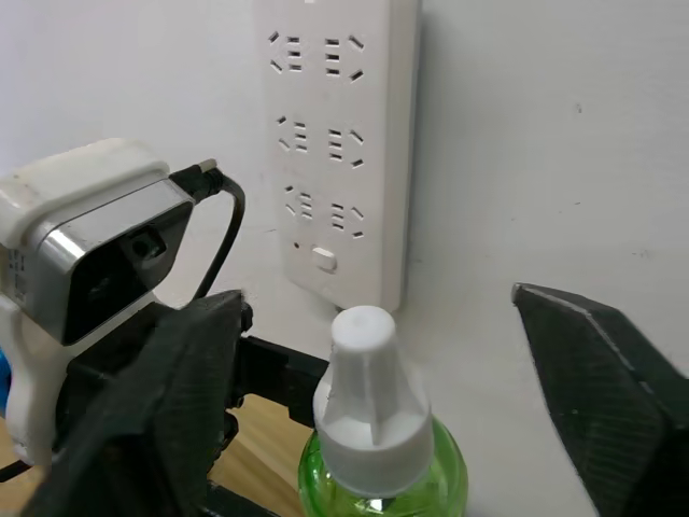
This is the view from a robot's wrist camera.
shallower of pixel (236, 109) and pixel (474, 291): pixel (474, 291)
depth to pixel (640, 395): 6.1 centimetres
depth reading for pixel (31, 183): 9.8 centimetres
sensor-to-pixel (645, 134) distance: 16.4 centimetres
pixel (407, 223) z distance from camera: 24.4 centimetres
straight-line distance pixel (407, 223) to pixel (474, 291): 5.5 centimetres
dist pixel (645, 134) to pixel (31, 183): 20.8 centimetres
